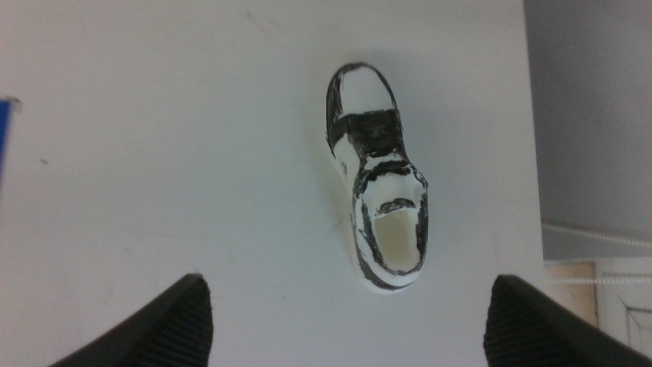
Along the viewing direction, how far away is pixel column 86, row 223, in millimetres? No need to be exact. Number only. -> 324
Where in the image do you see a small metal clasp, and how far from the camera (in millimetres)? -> no small metal clasp in view
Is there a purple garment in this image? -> no
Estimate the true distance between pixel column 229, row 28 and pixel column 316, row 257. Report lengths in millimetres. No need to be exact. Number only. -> 190
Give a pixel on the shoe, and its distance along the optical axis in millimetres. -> column 377, row 177, 278 millimetres
